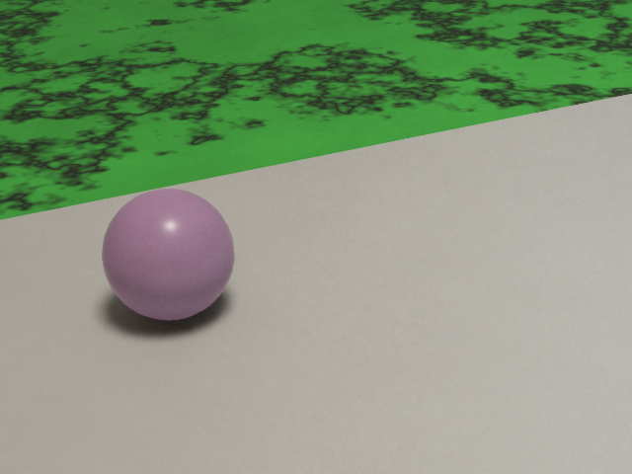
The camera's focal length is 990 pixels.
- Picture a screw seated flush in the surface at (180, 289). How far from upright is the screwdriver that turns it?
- About 84°.
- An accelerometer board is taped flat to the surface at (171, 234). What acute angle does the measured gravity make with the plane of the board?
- About 40°.
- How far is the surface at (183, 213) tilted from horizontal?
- About 33°.
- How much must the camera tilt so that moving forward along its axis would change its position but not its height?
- About 26°.
